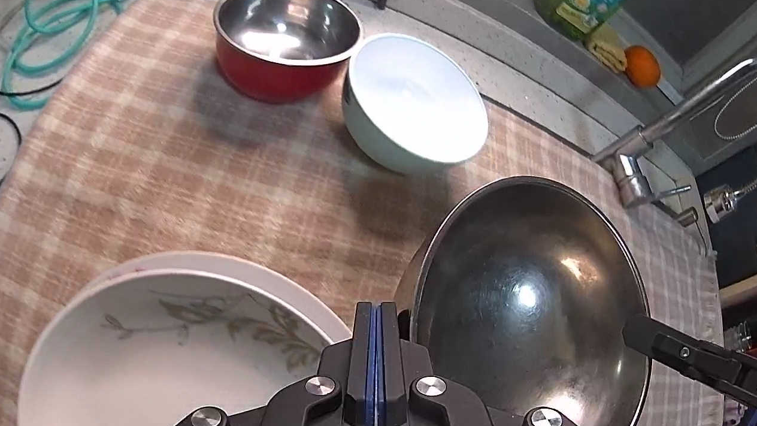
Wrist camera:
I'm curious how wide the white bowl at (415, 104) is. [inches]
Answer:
4 in.
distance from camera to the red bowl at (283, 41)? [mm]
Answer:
268 mm.
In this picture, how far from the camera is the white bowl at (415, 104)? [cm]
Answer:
27 cm.
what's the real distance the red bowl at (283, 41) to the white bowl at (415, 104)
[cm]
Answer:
12 cm.
